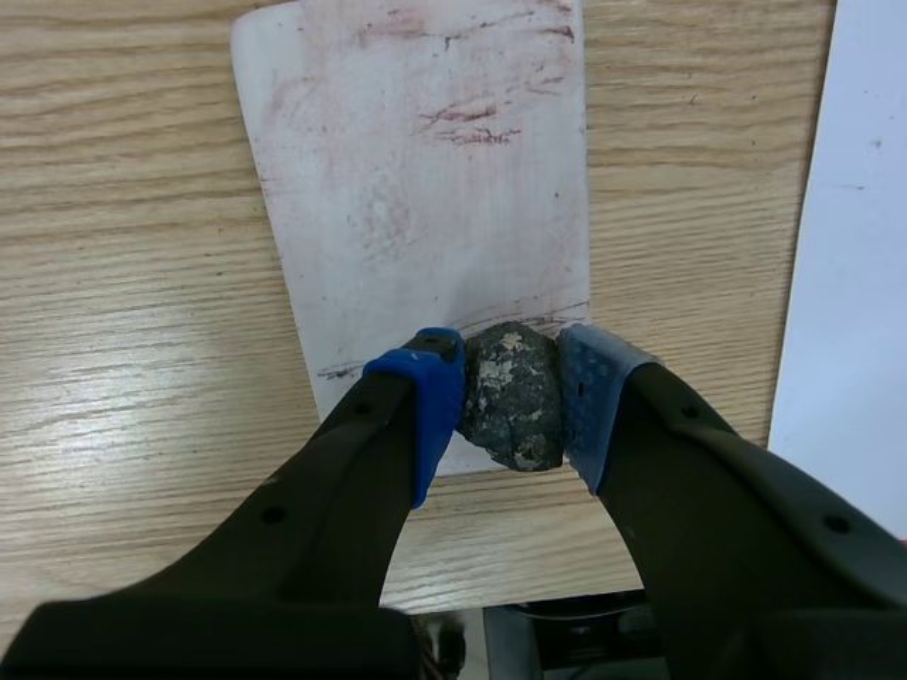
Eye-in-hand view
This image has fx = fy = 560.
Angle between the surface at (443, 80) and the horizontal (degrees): 1
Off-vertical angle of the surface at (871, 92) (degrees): 90
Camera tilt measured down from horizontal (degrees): 66
